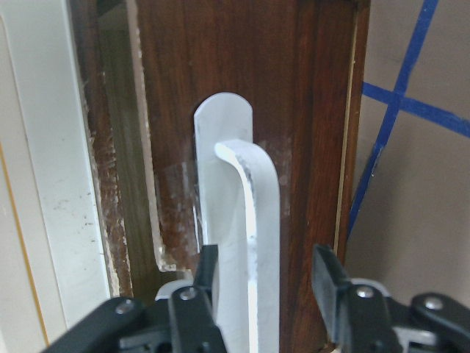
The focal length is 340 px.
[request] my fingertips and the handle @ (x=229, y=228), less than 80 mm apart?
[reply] yes
